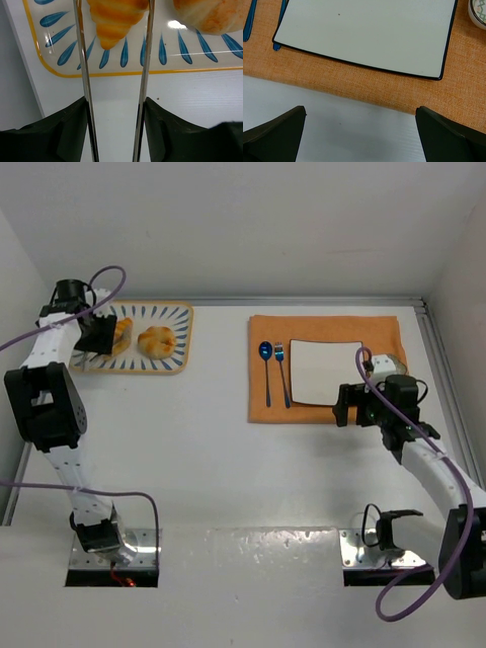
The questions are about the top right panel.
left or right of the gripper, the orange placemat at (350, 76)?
Left
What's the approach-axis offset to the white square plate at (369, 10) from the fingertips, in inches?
Around 5.9 in
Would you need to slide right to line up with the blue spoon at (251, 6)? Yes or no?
No
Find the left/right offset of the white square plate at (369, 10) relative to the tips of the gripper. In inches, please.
0.5 in right
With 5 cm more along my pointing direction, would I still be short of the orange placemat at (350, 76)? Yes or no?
Yes
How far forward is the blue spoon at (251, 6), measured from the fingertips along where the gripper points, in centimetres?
Around 18.3 cm
